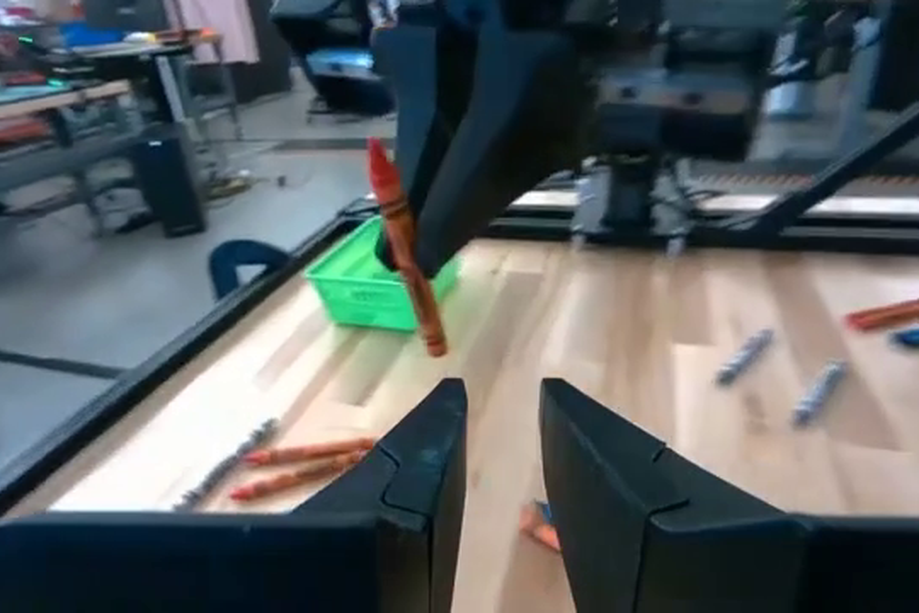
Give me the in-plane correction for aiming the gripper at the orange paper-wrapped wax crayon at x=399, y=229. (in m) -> left: 0.028 m, up: 0.022 m
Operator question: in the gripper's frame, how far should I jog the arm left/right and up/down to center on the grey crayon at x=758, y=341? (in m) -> right: 0.233 m, down: 0.120 m
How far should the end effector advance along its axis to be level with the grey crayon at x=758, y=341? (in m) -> 0.316 m
